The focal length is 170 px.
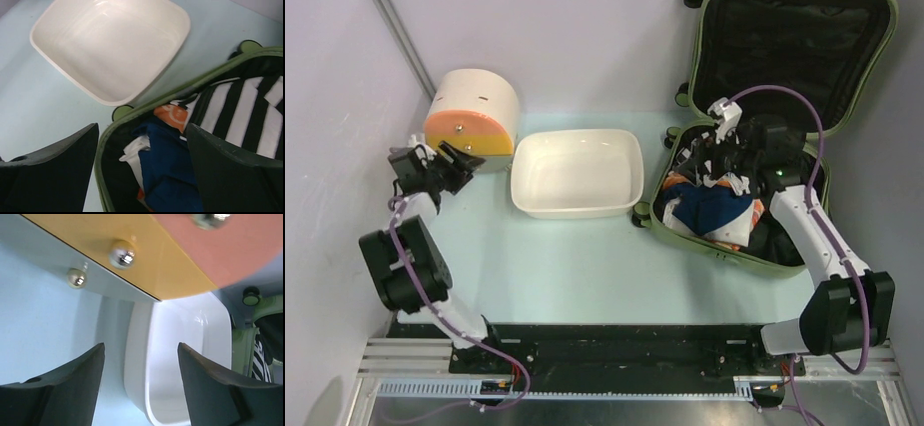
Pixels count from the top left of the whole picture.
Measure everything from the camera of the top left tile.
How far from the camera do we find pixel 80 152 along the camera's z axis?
109 mm

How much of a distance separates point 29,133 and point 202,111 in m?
0.433

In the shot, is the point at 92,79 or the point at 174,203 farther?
the point at 92,79

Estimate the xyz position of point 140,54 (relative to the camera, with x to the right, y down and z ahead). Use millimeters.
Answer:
(-7, -136, 452)

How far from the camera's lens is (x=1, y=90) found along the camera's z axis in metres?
0.503

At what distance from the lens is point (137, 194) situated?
0.315 meters

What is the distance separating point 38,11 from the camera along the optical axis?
22.63 inches

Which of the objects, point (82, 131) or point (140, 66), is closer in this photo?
point (82, 131)

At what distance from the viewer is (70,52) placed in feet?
1.624

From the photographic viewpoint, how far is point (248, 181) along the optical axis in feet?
0.202

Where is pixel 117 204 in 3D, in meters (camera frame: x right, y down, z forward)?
(-0.041, 0.155, 0.271)

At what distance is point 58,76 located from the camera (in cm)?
48.0

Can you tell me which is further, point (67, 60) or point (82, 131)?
point (67, 60)

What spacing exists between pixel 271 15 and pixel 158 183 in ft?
1.520

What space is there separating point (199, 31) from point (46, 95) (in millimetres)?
443

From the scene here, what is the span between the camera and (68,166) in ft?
0.299

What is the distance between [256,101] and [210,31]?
26.8cm

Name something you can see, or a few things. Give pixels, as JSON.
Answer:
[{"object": "luggage wheel", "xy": [121, 113]}]
